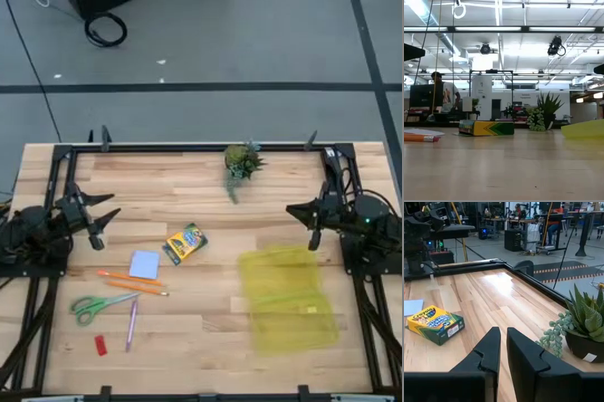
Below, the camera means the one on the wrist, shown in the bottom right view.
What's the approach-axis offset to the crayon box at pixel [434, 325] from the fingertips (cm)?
22.9 cm

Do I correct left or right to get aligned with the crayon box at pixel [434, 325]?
left

